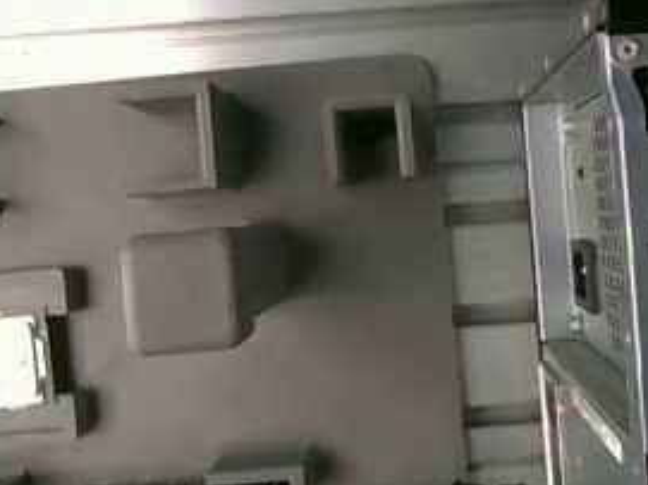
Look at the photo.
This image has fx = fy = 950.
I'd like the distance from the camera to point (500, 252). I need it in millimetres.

About 371 millimetres from the camera.

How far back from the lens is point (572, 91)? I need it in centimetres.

Its depth is about 30.2 centimetres.

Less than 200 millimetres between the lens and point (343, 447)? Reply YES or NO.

NO.

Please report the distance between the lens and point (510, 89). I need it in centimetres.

36.7 centimetres, roughly.

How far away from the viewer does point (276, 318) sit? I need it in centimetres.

The depth is 37.4 centimetres.

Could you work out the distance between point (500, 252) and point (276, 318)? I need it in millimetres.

About 91 millimetres apart.

